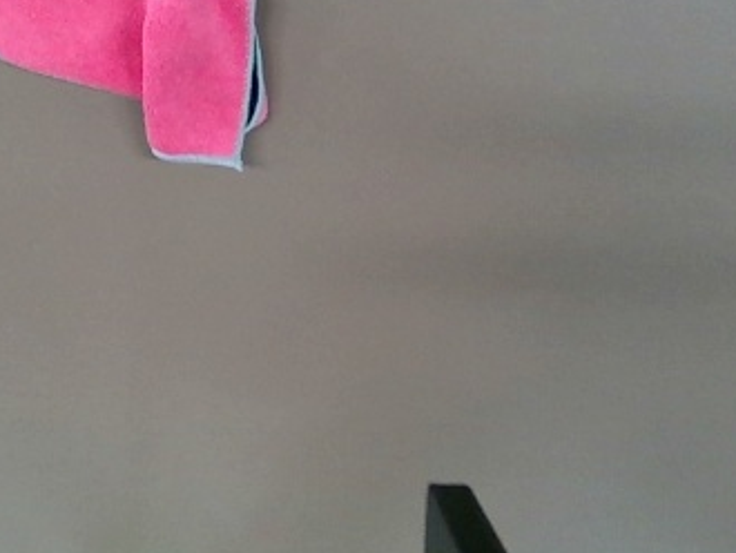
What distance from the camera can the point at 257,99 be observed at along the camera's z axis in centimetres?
56.2

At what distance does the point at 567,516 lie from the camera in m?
0.734

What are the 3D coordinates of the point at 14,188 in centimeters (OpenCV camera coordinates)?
(-24.4, -6.0, 56.8)

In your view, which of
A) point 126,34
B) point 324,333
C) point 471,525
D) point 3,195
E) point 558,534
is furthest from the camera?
point 558,534

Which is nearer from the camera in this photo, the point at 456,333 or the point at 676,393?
the point at 456,333

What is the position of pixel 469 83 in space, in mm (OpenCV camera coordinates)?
(66, -129, 579)

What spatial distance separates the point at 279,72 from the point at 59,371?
0.278m

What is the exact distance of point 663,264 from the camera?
651mm

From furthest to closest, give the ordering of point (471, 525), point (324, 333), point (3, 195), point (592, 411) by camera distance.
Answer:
point (592, 411)
point (324, 333)
point (3, 195)
point (471, 525)

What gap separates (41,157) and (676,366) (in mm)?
487

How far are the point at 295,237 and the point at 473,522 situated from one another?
47.8cm

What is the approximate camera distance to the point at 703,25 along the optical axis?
1.913ft

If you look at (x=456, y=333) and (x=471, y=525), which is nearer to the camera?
(x=471, y=525)

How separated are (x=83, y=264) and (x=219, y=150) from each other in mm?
131

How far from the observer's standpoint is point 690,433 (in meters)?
0.714

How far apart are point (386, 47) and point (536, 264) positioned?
19.1 cm

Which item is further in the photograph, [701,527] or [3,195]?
[701,527]

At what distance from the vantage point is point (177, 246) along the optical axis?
0.600 m

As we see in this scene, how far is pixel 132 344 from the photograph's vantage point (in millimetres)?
627

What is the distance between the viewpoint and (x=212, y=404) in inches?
25.81

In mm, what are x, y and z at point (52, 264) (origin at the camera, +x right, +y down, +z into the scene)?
(-225, -8, 594)

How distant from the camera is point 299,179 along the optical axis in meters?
0.592

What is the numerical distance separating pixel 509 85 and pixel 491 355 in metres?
0.202
